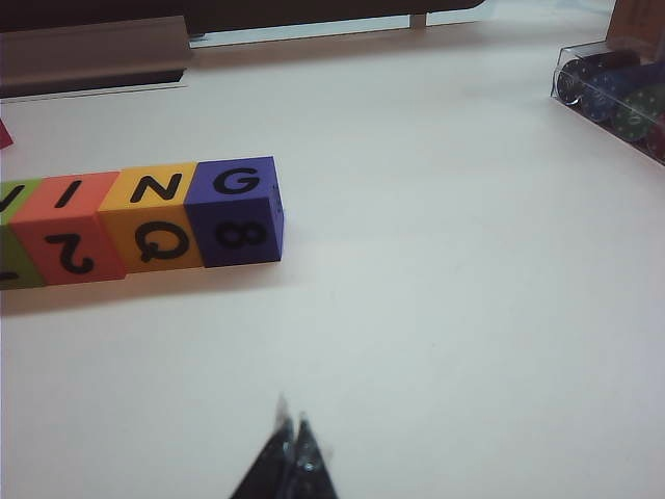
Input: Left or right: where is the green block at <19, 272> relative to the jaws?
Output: Left
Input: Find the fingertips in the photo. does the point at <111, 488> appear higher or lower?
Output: Lower
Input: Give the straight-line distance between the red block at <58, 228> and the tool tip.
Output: 0.259 metres
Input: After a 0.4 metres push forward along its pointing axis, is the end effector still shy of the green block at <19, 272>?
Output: Nope
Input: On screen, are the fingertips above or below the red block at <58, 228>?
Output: Below
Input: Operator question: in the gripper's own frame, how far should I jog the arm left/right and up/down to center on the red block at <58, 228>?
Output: Left 0.167 metres; down 0.060 metres
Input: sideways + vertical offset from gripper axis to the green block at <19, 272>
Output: Left 0.203 metres; down 0.093 metres
